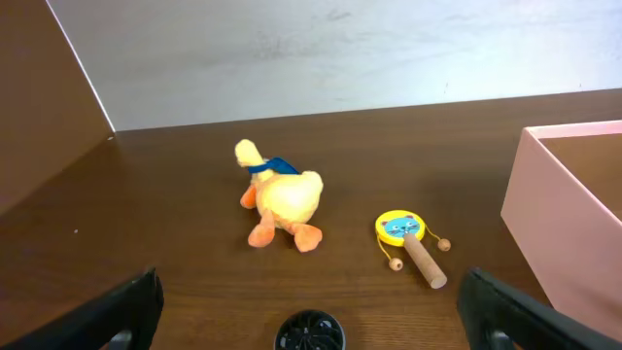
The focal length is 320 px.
what's the side-to-side gap from the fingers to the yellow plush duck at (284, 193)
Report lengths in inches. Digits only. Use signs: + is left.
+1.2
What's the straight-line gap from fingertip to the box at (562, 204)? Report lengths in inches. Digits only.
8.9
If I'm looking through this camera, how far away is the yellow plush duck at (284, 193)? Report lengths in inches. Digits only.
13.2
